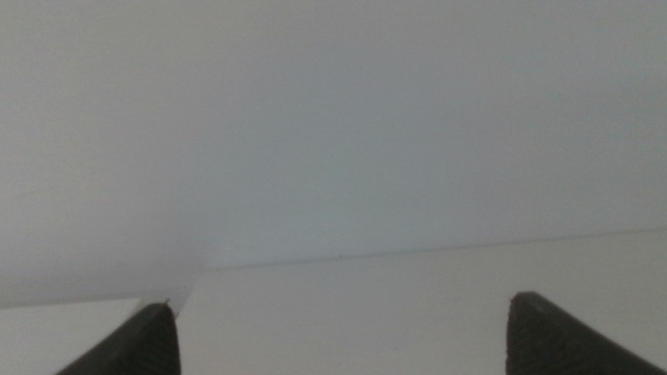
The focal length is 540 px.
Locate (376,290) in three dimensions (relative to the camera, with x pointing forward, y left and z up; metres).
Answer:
(0.569, -0.046, -0.110)

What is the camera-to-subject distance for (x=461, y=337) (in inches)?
18.70

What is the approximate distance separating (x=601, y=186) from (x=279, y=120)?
37.6cm

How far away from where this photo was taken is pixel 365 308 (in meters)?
0.538

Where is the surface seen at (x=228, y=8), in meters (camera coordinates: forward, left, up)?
(0.568, 0.109, 0.186)

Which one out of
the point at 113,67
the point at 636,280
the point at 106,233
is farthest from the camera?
the point at 106,233

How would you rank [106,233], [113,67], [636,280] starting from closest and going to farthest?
[636,280] < [113,67] < [106,233]

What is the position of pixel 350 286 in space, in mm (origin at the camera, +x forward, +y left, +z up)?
(587, -18, -108)

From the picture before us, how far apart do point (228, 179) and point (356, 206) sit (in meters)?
0.153

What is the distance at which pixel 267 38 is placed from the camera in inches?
22.68

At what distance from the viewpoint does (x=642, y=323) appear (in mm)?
466

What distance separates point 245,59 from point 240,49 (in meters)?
0.011

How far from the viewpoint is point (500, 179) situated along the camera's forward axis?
623 millimetres

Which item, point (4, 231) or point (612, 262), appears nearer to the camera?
point (612, 262)

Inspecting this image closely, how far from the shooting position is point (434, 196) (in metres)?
0.631

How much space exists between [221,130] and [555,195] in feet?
1.283

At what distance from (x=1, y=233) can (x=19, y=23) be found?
0.836 ft

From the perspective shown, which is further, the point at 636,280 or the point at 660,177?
the point at 660,177

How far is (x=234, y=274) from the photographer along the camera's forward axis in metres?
0.652

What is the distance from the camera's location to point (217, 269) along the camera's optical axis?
67.0 cm

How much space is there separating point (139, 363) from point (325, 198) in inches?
21.27

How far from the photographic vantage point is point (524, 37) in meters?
0.571
